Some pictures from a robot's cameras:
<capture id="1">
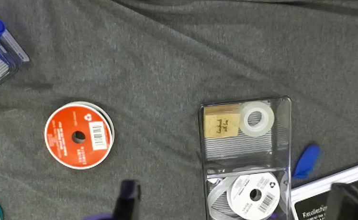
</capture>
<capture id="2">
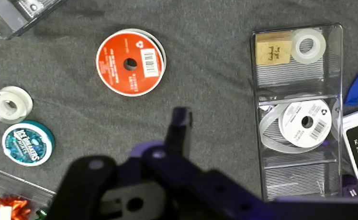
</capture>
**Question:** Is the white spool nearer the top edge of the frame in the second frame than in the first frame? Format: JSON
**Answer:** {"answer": "yes"}

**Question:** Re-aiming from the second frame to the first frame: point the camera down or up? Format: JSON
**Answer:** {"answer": "up"}

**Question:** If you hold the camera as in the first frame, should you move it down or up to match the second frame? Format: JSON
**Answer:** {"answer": "down"}

